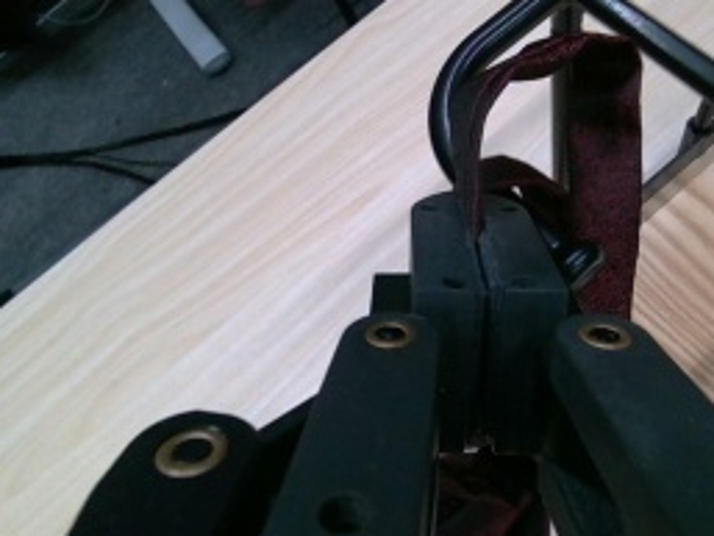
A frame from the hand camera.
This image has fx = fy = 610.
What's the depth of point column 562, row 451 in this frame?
7.7cm.
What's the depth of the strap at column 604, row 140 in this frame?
10.9cm.
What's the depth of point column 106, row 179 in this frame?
132.2cm.
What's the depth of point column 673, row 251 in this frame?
27.0cm.
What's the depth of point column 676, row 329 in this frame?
25.8cm.
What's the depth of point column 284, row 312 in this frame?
33.9cm.
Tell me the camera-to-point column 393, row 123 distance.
36.5cm.
